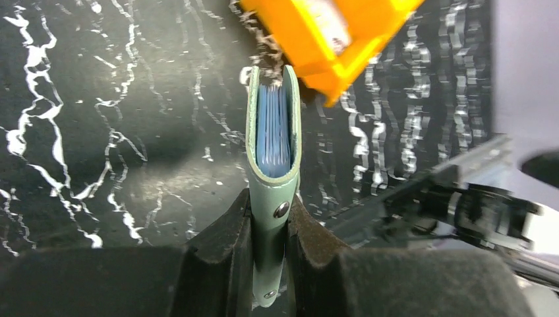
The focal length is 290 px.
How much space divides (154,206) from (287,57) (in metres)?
0.223

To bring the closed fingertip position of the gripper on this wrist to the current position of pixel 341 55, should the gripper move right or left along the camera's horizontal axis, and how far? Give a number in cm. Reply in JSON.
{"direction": "right", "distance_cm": 9.0}

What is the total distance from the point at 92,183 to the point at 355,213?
0.340 metres

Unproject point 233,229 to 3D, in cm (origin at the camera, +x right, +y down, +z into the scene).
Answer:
(-1.3, 2.2, 9.1)

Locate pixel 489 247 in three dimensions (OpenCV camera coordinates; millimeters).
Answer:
(299, 119, 390)

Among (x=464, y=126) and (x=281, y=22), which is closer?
(x=281, y=22)

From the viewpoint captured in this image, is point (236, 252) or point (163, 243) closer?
point (236, 252)

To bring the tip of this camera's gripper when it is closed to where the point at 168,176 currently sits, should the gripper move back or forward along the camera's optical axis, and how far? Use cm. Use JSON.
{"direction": "forward", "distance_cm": 14.2}

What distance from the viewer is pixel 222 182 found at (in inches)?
12.62

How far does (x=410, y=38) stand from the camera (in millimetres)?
434

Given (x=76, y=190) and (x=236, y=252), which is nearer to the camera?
(x=236, y=252)

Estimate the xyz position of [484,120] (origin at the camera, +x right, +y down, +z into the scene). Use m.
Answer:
(0.425, -0.082, 0.568)

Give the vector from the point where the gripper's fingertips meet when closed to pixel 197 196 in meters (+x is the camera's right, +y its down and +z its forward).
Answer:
(-0.081, 0.020, 0.160)

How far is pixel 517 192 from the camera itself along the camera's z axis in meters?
0.633

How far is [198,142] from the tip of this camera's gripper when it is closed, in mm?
175

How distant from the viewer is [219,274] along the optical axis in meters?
0.045

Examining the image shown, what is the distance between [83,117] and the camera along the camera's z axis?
0.250 meters

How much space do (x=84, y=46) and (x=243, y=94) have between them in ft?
0.498

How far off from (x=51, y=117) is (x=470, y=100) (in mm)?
640

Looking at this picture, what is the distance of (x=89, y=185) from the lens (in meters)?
0.259

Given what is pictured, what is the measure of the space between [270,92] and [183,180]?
21.2 cm

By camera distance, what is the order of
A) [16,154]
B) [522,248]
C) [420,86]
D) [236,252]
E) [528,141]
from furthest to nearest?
[528,141] → [420,86] → [522,248] → [16,154] → [236,252]

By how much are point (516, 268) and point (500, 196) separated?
0.405m

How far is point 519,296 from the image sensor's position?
3.0cm

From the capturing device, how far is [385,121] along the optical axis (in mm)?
432

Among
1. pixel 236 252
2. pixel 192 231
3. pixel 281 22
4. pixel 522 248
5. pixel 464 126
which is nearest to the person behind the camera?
pixel 236 252

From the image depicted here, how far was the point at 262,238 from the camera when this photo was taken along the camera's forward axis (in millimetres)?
107
